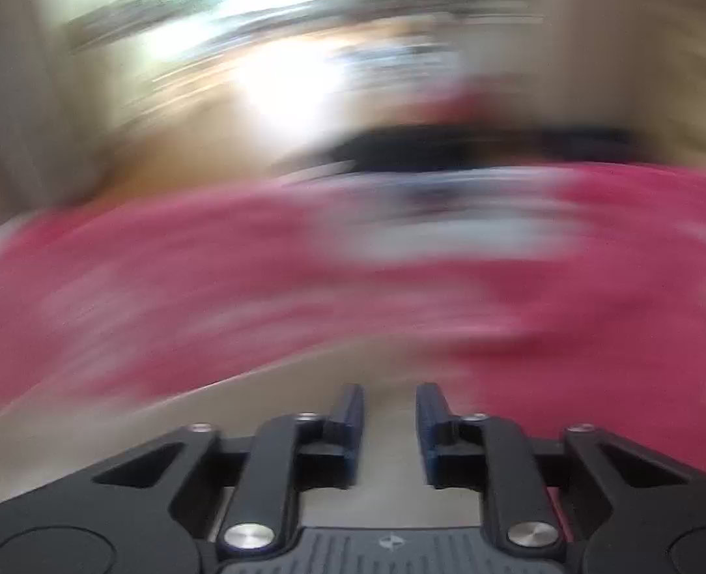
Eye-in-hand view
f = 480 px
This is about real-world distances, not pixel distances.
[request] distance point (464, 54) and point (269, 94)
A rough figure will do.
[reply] Best guess: 0.89 meters.
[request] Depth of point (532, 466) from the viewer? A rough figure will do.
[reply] Estimated at 0.07 meters.
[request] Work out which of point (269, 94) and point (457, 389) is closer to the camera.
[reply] Point (457, 389) is closest.
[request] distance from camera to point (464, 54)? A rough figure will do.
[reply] About 1.43 meters.
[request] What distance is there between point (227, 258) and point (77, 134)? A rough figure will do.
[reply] It comes to 1.60 meters.
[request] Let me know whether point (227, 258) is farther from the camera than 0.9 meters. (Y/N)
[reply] N
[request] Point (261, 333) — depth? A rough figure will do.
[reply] It's 0.33 meters away.
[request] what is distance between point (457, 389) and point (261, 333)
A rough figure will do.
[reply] They're about 0.14 meters apart.
